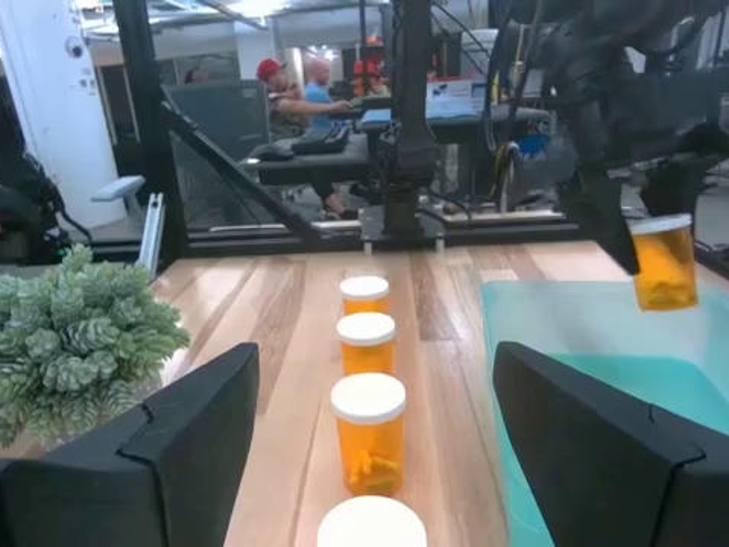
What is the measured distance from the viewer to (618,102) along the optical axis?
0.373m

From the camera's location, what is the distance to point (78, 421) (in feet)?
0.940

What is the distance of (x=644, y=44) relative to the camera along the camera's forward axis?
1.183 ft

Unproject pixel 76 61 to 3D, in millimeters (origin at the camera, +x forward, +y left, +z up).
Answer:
(3189, 1953, 1438)

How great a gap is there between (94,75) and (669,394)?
152.38 inches

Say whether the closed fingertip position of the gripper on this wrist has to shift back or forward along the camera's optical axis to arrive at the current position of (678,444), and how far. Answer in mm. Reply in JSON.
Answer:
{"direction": "back", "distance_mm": 45}

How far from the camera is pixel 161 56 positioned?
0.713 metres

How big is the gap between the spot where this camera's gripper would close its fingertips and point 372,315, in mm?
292

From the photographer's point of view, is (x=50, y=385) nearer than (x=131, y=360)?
Yes

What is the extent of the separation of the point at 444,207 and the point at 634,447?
2.470 ft

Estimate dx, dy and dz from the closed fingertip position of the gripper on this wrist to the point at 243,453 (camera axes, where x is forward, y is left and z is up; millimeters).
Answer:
(-18, 25, -15)

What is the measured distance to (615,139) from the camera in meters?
0.375

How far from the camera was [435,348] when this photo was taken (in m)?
0.481

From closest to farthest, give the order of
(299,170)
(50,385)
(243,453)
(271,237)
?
(243,453) < (50,385) < (271,237) < (299,170)

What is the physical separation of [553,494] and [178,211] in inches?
29.59

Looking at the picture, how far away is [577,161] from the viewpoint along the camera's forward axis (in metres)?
0.378

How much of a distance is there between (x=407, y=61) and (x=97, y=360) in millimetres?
528

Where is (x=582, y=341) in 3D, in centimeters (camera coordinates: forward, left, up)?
(45.3, -19.3, -6.0)

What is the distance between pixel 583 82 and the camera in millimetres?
389

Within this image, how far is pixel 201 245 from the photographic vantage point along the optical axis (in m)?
0.777

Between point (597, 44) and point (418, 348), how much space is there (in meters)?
0.292

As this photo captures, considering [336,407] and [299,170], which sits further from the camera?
[299,170]

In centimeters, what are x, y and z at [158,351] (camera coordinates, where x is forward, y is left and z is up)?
(33.1, 14.3, -5.4)

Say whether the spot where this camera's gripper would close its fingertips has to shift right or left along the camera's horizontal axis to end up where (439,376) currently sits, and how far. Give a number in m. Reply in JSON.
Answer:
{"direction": "right", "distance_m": 0.062}

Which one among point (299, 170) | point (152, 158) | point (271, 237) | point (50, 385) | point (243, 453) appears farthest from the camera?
point (299, 170)

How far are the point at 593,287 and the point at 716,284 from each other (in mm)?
270

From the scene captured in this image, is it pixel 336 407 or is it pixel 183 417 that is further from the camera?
pixel 336 407
